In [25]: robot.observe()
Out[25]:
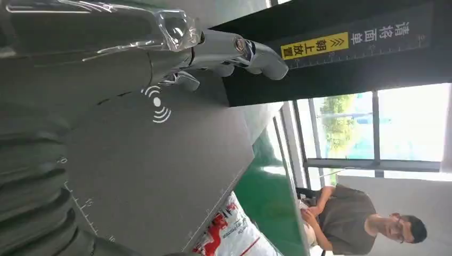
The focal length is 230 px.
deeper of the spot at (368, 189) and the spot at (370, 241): the spot at (368, 189)
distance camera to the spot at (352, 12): 12.0 inches
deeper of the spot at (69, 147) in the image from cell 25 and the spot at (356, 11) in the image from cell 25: the spot at (356, 11) in the image from cell 25
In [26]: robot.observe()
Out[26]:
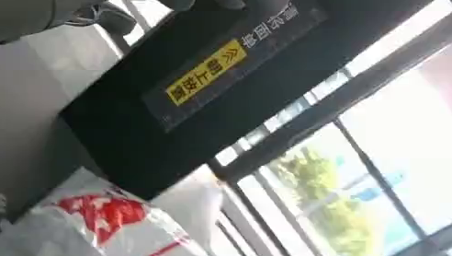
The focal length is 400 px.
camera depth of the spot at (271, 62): 16.6 inches
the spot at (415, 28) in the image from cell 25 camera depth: 11.1 inches
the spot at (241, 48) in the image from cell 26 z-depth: 16.5 inches
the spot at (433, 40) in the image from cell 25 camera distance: 10.9 inches
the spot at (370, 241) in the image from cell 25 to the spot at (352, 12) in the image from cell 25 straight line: 70.9 inches
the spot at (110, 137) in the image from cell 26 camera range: 18.1 inches
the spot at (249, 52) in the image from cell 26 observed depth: 16.5 inches
